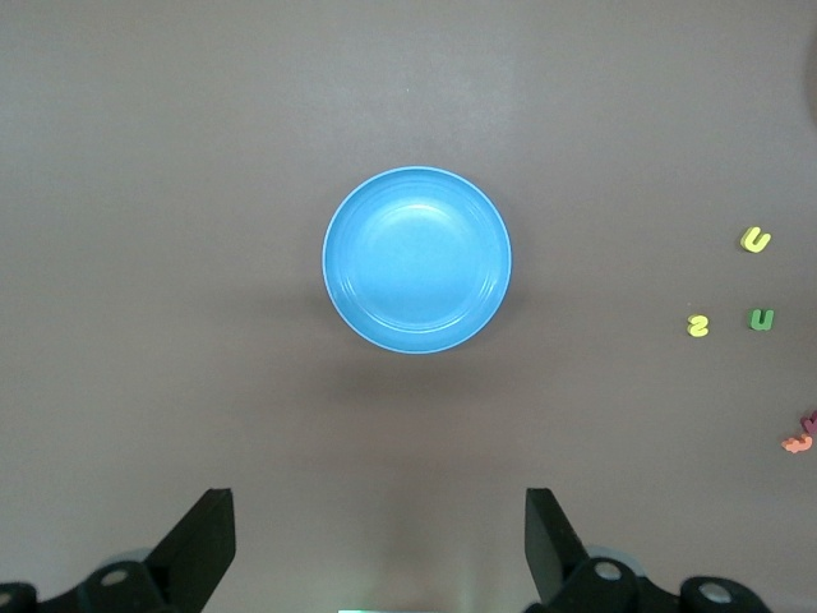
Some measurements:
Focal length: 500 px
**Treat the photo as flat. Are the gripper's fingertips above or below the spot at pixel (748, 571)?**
Above

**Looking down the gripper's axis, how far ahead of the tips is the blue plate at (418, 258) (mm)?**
378 millimeters

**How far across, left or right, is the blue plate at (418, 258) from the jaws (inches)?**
Right by 0.6 inches

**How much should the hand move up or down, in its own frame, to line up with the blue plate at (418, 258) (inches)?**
Up by 3.4 inches

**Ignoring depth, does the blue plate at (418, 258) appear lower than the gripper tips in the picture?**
No

